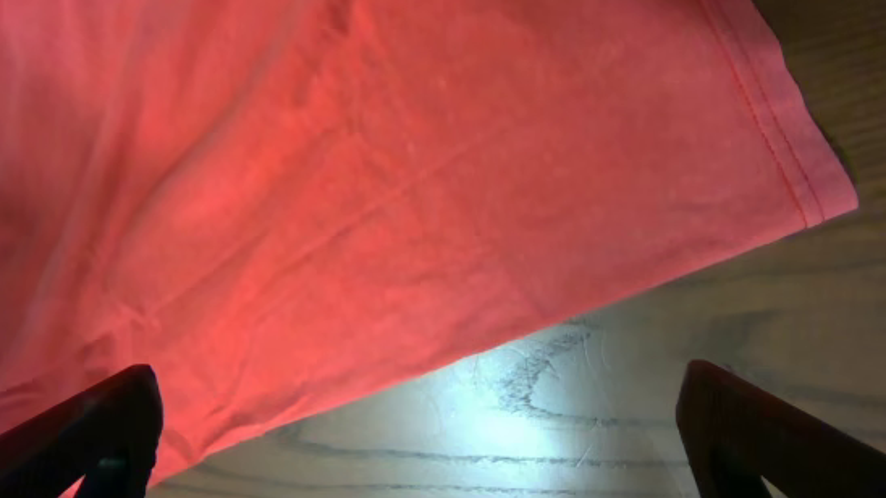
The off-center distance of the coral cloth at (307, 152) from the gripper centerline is 5.8 cm left.
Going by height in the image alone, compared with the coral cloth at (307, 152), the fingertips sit lower.
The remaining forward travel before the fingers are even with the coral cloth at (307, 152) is 19.4 cm.
